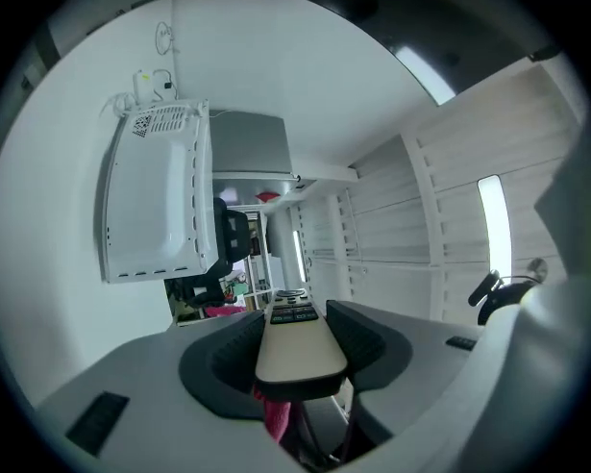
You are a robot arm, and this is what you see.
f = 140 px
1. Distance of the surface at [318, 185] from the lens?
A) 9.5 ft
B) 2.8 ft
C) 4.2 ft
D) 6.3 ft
D)
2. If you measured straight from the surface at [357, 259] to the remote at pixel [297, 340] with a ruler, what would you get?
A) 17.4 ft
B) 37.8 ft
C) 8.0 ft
C)
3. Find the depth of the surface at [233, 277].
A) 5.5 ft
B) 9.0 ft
A)
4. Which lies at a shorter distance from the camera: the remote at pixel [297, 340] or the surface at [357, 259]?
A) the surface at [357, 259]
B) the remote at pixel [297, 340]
B)
